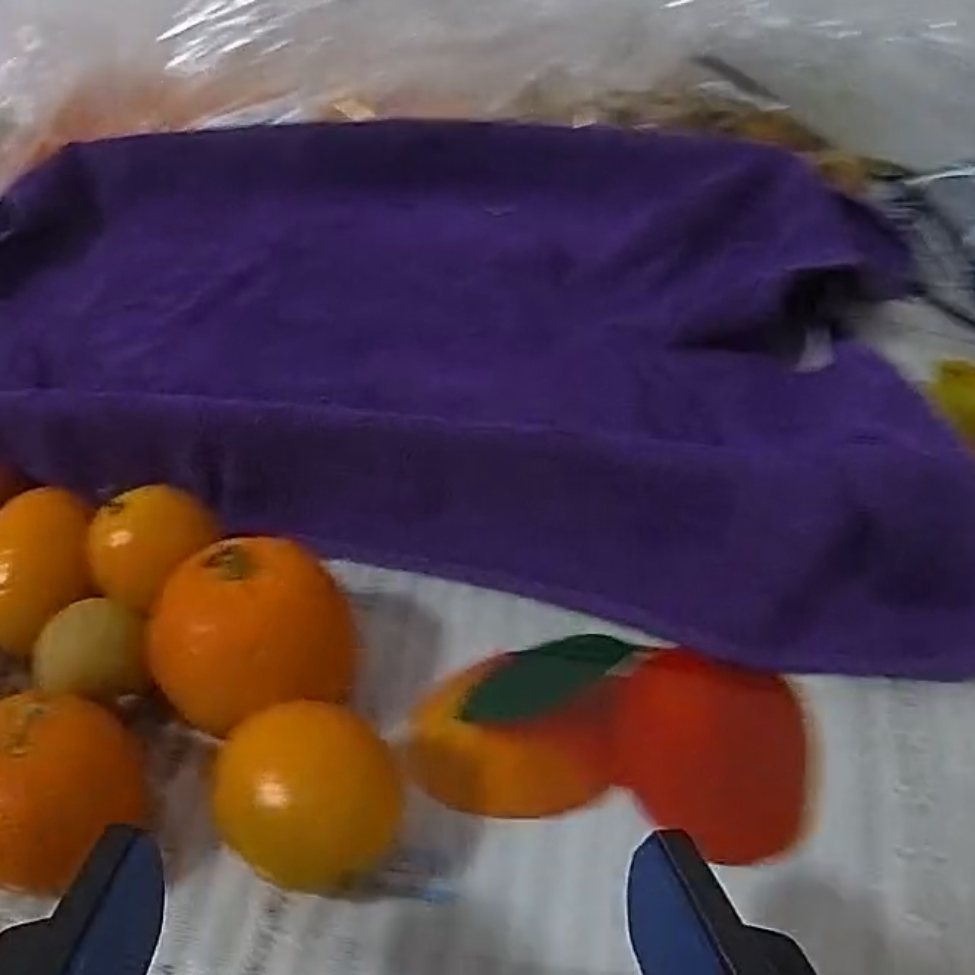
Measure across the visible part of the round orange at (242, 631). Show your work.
Real size ~ 4.1 cm
Edges: (148, 658), (347, 602)
Size in the image = sqrt((347 - 148)**2 + (658 - 602)**2) = 207 px
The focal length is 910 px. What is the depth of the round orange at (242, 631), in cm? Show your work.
Depth = focal length * real size / size in the image = 910 * 4.1 / 207 = 18.0 cm
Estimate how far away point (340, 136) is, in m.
0.341
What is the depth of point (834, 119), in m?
0.323
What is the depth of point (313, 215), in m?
0.350
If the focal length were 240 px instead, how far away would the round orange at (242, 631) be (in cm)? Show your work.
Depth = focal length * real size / size in the image = 240 * 4.1 / 207 = 4.8 cm
